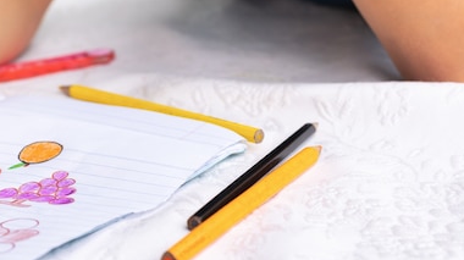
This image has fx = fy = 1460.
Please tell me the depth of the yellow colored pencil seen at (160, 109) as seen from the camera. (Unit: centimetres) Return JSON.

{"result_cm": 81.1}

